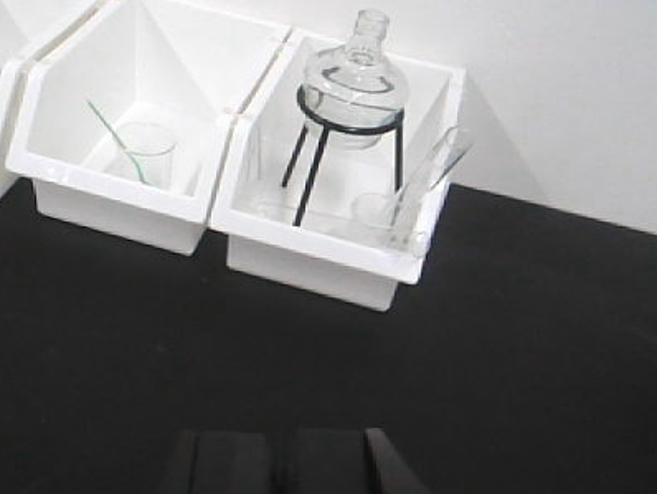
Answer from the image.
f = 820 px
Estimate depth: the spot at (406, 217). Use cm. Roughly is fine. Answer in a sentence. As far as I can tell, the spot at (406, 217) is 61 cm from the camera.
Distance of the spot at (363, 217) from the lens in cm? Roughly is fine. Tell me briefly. The depth of the spot at (363, 217) is 64 cm.
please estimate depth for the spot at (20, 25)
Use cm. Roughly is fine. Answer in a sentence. The camera sees the spot at (20, 25) at a depth of 77 cm.
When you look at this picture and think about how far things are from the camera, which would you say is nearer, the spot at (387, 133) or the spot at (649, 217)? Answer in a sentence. In the comparison between the spot at (387, 133) and the spot at (649, 217), the closer to the camera is the spot at (387, 133).
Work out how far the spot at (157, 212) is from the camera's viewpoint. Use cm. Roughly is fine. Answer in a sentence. The camera sees the spot at (157, 212) at a depth of 61 cm.
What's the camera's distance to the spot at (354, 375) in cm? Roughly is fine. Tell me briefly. The spot at (354, 375) is at a depth of 57 cm.
